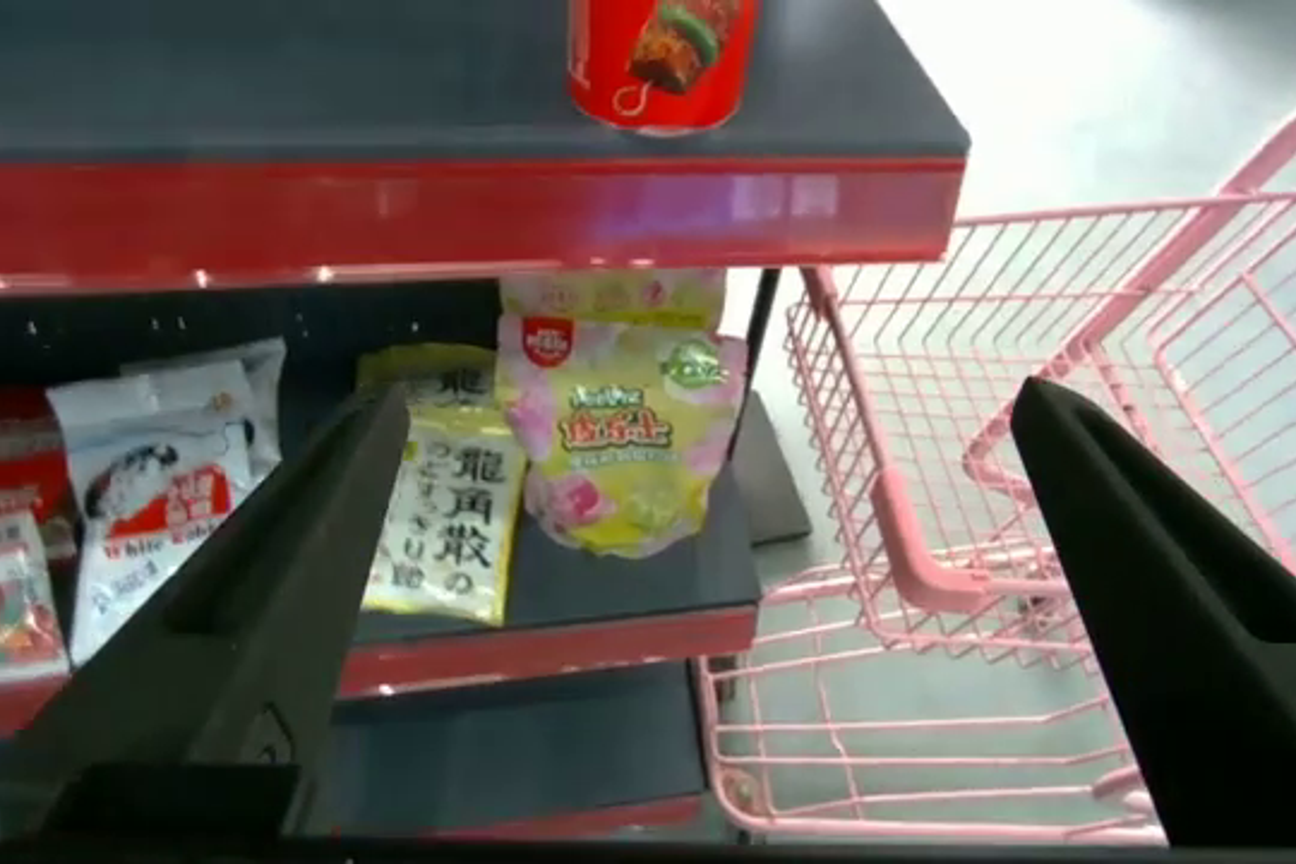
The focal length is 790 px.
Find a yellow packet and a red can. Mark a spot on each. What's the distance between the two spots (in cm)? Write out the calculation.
Yellow packet: at (618, 392), depth: about 54.6 cm
Red can: at (656, 49), depth: about 25.9 cm
Offset across the image: about 10.1 cm
Depth offset = 54.6 - 25.9 = 28.7 cm
Straight-line distance = sqrt(offset across the image^2 + depth offset^2) = sqrt(10.1^2 + 28.7^2) = 30.4 cm
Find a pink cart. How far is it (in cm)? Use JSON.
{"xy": [1110, 308], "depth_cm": 71.5}
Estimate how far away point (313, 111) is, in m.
0.275
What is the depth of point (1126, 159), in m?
2.118
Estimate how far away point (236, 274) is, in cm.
27.7
